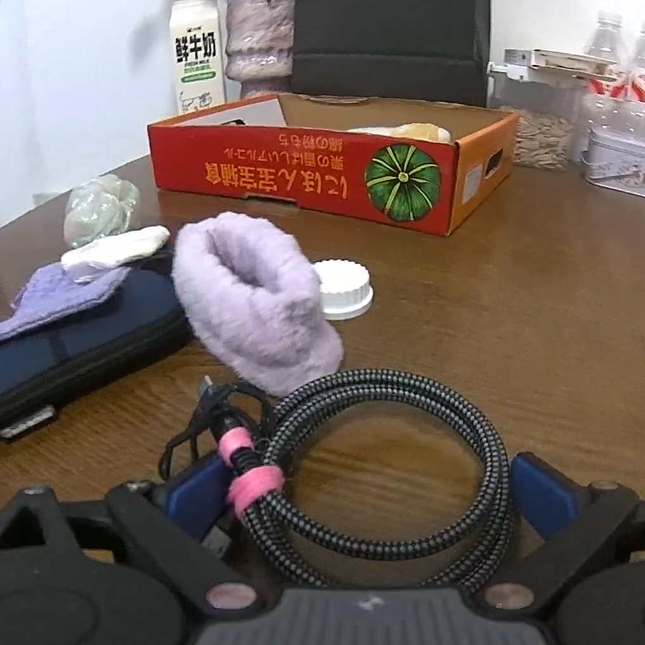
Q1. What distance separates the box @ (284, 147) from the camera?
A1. 35 cm.

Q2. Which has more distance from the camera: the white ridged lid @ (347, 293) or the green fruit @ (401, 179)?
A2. The green fruit.

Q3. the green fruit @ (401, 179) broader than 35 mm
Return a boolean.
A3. True

